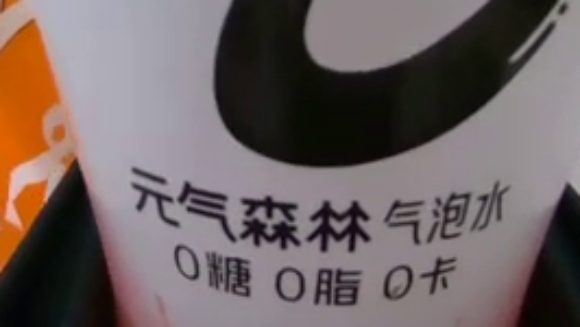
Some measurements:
**Question:** Checking: how far is the white bottle at pixel <321, 46> from my camera right now in cm?
**Answer:** It's about 6.0 cm away.

**Question:** Need depth of pixel <101, 27> from the camera. Use cm.
**Answer:** It's 6.4 cm away.

**Question:** Guess how far pixel <136, 293> is from the lens. Use cm.
**Answer:** The camera is 8.4 cm from pixel <136, 293>.

**Question:** Give me the range from the camera to pixel <524, 208>. Use cm.
**Answer:** Roughly 7.8 cm from the viewpoint.

**Question:** How far is pixel <90, 18> located from the white bottle at pixel <321, 46> in cm?
**Answer:** Looks like 2.1 cm.

**Question:** Say the depth of pixel <7, 3>. Use cm.
**Answer:** 12.4 cm.

**Question:** Depth to pixel <321, 90>, please. Use cm.
**Answer:** Pixel <321, 90> sits about 6.2 cm away.

**Question:** Range to pixel <90, 18> in cm?
**Answer:** Close to 6.4 cm.

